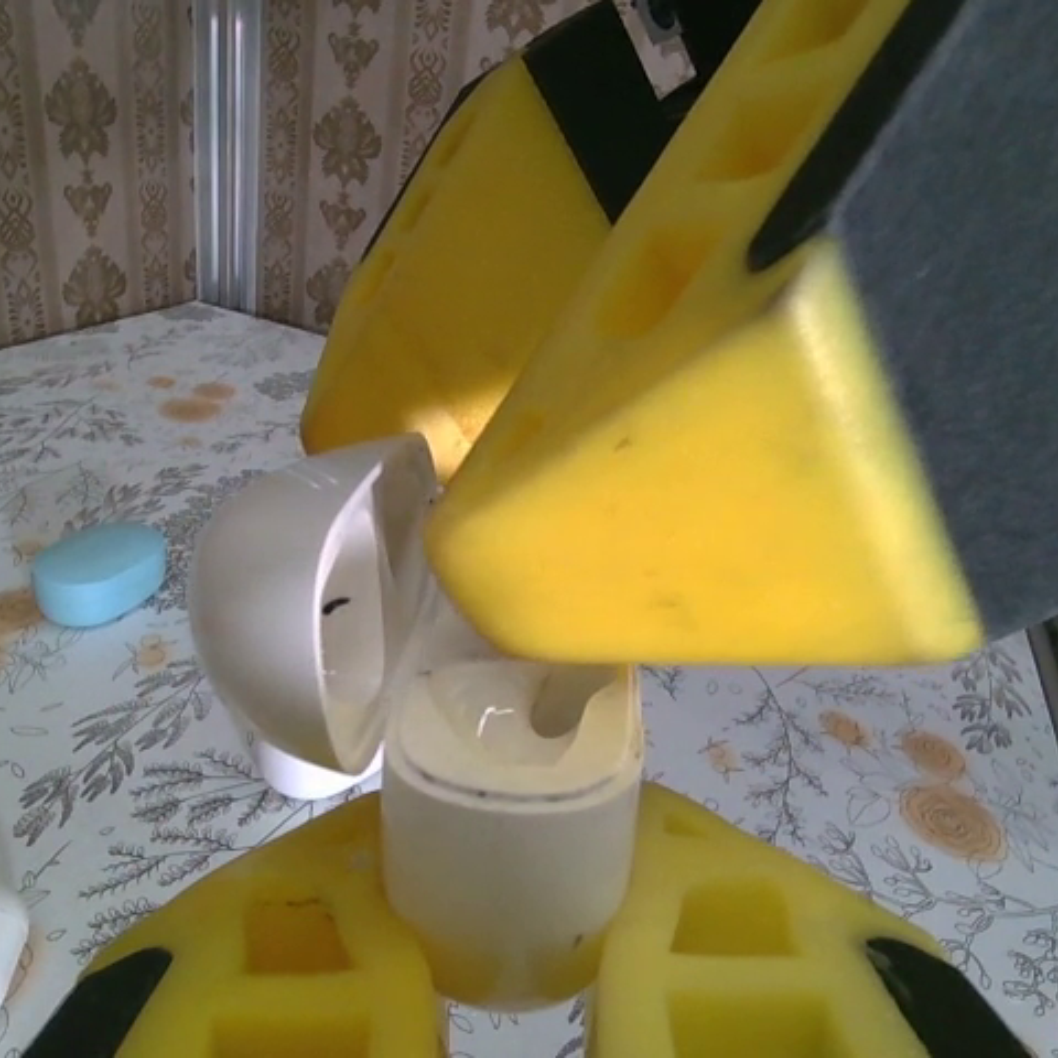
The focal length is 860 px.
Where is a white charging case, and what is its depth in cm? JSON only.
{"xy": [505, 849], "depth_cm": 5.8}
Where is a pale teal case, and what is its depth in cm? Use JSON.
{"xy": [98, 574], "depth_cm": 35.6}
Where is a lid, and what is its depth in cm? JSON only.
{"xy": [307, 629], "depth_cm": 5.8}
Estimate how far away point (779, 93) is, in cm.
6.1
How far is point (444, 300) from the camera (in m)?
0.12
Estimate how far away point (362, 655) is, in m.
0.07
